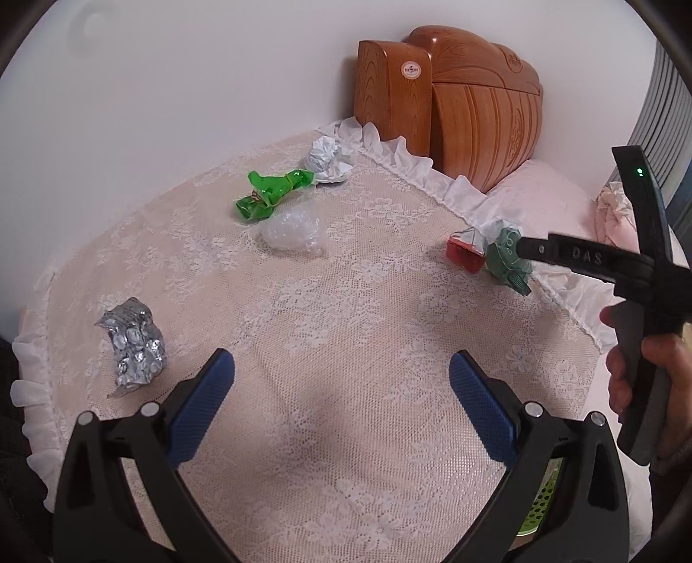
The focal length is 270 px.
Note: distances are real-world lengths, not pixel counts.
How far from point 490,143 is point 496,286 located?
0.63 m

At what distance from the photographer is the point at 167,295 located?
238mm

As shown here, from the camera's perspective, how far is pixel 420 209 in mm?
327

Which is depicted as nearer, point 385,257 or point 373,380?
point 373,380

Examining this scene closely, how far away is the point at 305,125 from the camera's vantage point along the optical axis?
0.44 meters

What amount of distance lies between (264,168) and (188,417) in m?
0.38

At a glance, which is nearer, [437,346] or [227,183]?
[437,346]

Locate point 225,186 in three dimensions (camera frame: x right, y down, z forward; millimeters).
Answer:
(-167, -140, 343)

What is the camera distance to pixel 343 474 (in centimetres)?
15.7

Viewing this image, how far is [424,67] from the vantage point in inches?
14.54

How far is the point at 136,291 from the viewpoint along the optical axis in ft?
0.77

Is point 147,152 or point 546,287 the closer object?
point 546,287

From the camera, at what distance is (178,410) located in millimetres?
66

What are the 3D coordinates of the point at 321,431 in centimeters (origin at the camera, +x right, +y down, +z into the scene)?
(-1.5, 11.1, 17.6)

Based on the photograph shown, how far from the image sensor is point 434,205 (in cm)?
33.2

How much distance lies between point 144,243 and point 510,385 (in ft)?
1.46

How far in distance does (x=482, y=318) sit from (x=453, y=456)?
13.3 cm
